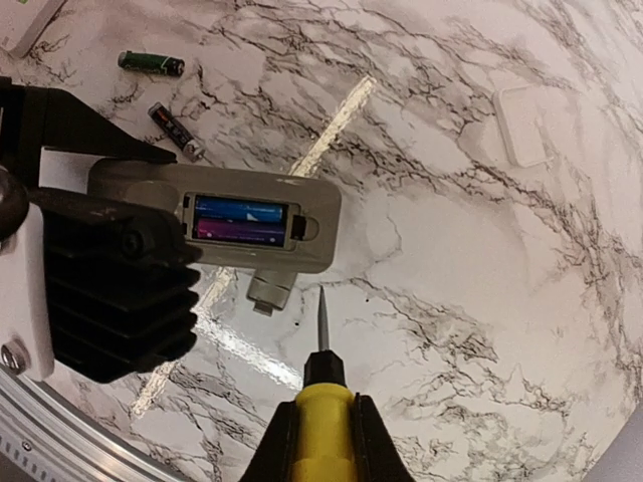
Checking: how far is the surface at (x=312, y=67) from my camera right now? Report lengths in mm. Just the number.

189

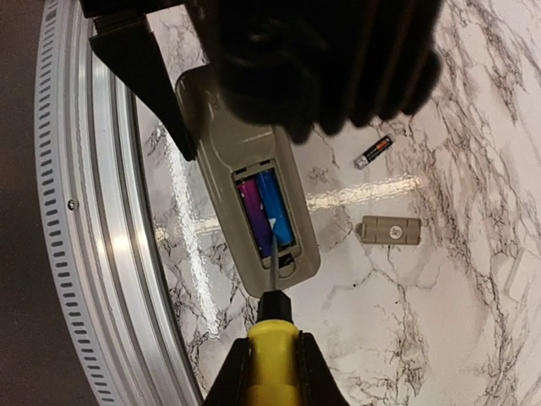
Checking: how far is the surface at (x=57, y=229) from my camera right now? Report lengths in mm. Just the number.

246

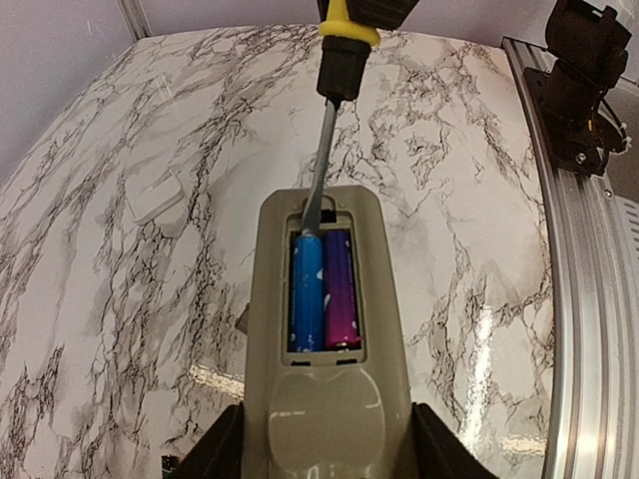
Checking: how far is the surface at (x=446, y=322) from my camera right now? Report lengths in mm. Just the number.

219

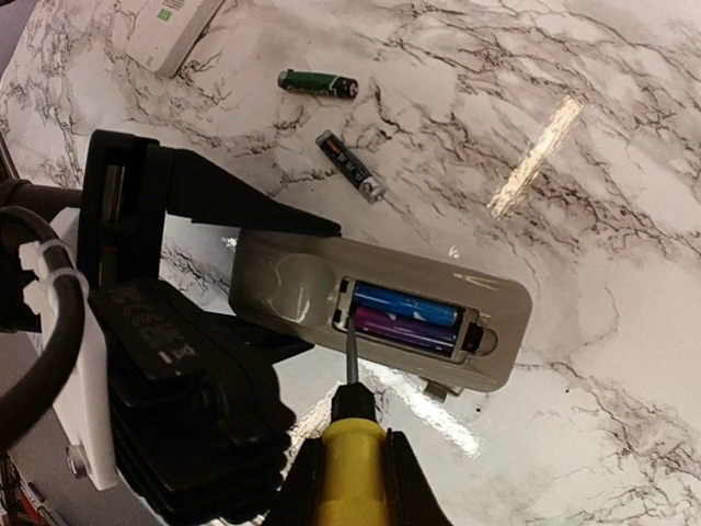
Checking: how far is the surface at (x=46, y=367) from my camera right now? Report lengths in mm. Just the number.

39

